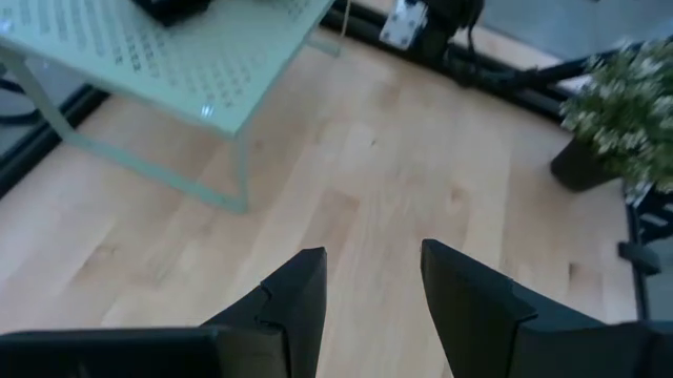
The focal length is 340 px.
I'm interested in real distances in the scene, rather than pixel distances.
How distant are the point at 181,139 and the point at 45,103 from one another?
132mm

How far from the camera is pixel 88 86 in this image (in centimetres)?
40.9

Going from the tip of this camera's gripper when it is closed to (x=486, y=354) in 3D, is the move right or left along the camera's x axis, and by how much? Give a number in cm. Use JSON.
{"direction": "right", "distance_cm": 1.9}

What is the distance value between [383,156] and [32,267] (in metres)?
0.40

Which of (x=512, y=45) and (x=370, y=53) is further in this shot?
(x=512, y=45)

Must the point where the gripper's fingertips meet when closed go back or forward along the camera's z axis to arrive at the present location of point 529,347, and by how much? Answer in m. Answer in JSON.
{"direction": "back", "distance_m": 0.056}

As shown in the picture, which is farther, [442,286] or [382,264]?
[382,264]

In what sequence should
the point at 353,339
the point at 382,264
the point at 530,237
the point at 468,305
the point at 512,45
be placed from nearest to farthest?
the point at 468,305
the point at 353,339
the point at 382,264
the point at 530,237
the point at 512,45

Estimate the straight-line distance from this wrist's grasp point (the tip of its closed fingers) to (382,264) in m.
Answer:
0.29

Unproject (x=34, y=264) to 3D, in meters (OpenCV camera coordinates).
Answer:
(-0.294, 0.069, 0.325)

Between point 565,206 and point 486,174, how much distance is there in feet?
0.40

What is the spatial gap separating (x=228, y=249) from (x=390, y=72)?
0.37 m

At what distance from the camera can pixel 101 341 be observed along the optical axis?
0.04 m

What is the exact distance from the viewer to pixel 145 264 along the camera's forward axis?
344mm

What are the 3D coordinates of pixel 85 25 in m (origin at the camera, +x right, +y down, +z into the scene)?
(-0.210, -0.139, 0.280)

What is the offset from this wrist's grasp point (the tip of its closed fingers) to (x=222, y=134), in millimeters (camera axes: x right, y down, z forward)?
(-100, -64, 153)

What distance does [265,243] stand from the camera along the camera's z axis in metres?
0.38

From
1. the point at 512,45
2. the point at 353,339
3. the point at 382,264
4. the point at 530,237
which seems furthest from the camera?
the point at 512,45

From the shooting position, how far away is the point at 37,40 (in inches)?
10.34

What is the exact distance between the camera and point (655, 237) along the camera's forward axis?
66.8cm

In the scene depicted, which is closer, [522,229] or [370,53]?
[522,229]

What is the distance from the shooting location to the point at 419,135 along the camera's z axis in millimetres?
495

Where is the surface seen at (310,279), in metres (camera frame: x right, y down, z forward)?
(-0.006, 0.020, 0.078)

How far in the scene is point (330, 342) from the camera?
34.1 centimetres

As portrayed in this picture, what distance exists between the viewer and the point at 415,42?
21.94 inches

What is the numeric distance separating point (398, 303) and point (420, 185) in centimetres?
16.1

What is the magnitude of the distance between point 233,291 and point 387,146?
272 millimetres
